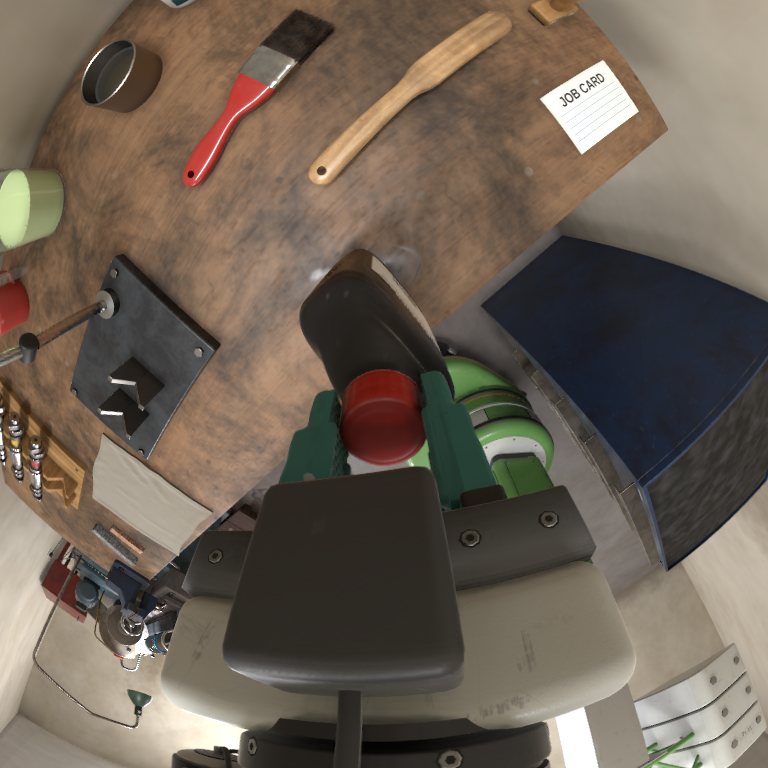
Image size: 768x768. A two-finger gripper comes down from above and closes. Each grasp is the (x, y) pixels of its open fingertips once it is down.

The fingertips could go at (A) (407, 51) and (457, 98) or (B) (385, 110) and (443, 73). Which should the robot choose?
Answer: A

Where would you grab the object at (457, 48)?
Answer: [[394, 74], [434, 106]]

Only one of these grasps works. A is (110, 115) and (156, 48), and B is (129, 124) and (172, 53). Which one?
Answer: A

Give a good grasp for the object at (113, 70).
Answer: [[109, 114], [151, 46]]

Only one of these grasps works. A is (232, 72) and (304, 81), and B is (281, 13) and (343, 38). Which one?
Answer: A

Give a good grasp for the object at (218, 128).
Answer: [[225, 86], [275, 108]]

